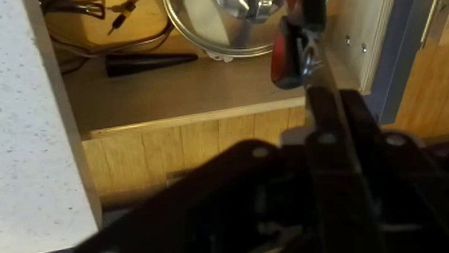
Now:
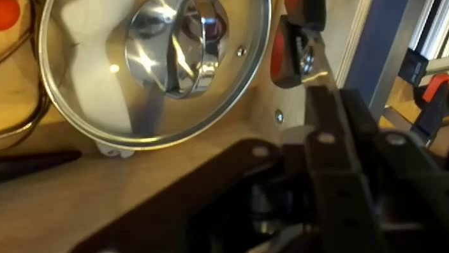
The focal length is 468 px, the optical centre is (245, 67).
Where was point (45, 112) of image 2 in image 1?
[172, 28]
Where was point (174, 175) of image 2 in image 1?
[258, 77]
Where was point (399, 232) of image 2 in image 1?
on the gripper
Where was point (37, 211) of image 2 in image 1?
[166, 90]
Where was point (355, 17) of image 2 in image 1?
out of view
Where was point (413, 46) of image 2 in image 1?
out of view
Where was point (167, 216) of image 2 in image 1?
on the gripper
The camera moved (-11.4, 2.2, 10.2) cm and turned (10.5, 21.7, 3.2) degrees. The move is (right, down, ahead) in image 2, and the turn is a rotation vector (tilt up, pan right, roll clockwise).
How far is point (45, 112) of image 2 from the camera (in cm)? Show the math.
In image 1: (172, 28)
Lens distortion: small
Corrected for the turn = (172, 28) rotated by (-10.5, -21.7, -3.2) degrees = (-32, 126)
Parallax in x = -32 - 45 = -77 px
Pixels from centre = -32 - 245 = -277 px
Depth = (focal length * move right - pixels from centre * move ahead) / parallax = (468 * (-11.4) - (-277) * 10.2) / (-77) = (-5335.2 - (-2825.4)) / (-77) = -2509.8 / (-77) = 32.6 cm
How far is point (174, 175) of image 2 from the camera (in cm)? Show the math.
In image 1: (258, 77)
Lens distortion: small
Corrected for the turn = (258, 77) rotated by (-10.5, -21.7, -3.2) degrees = (75, 173)
Parallax in x = 75 - 174 = -99 px
Pixels from centre = 75 - 245 = -170 px
Depth = (focal length * move right - pixels from centre * move ahead) / parallax = (468 * (-11.4) - (-170) * 10.2) / (-99) = (-5335.2 - (-1734)) / (-99) = -3601.2 / (-99) = 36.4 cm
